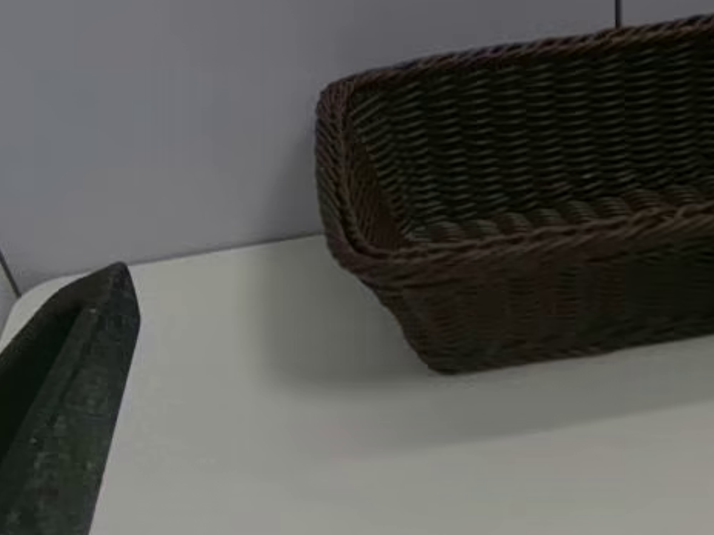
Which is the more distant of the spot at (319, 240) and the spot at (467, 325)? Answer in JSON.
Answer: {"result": "spot at (319, 240)"}
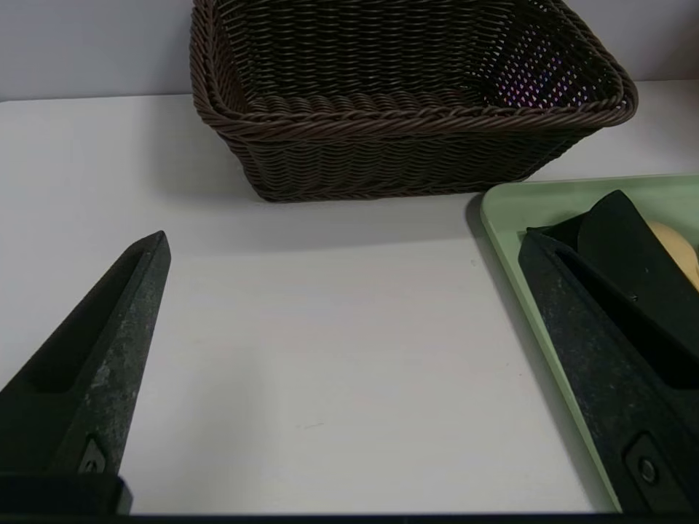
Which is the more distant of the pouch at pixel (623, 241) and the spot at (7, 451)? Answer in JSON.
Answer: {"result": "pouch at pixel (623, 241)"}
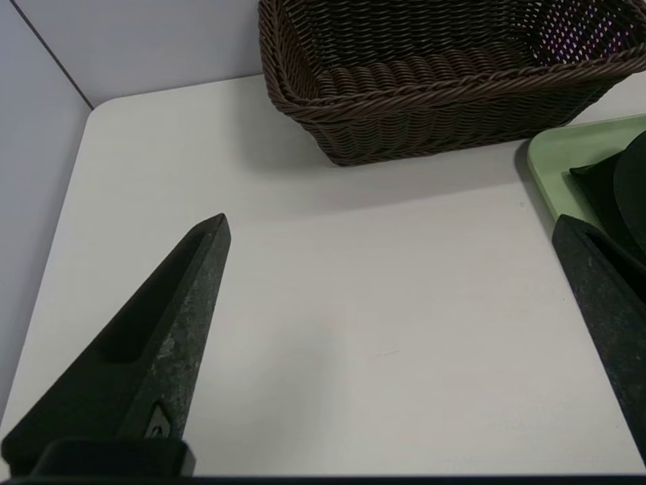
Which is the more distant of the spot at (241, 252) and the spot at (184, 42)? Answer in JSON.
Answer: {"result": "spot at (184, 42)"}
